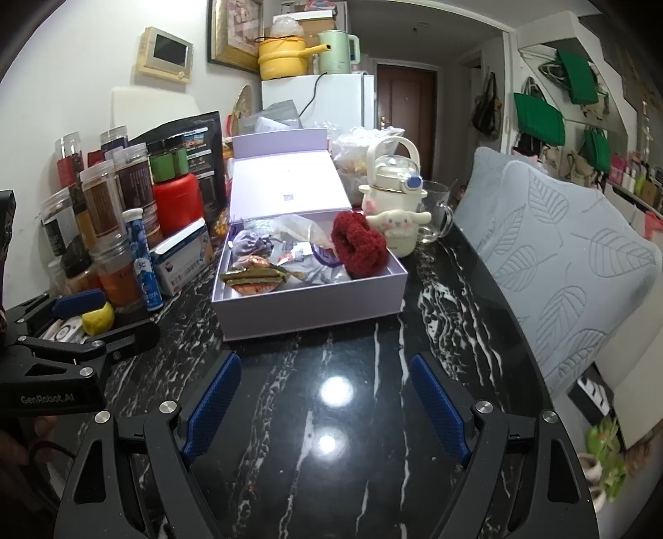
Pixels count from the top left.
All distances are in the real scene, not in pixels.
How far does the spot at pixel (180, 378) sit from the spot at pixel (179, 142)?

374mm.

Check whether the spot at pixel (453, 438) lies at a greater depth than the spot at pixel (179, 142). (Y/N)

N.

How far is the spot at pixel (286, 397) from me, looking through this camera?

221mm.

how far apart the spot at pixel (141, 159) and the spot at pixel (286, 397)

387mm.

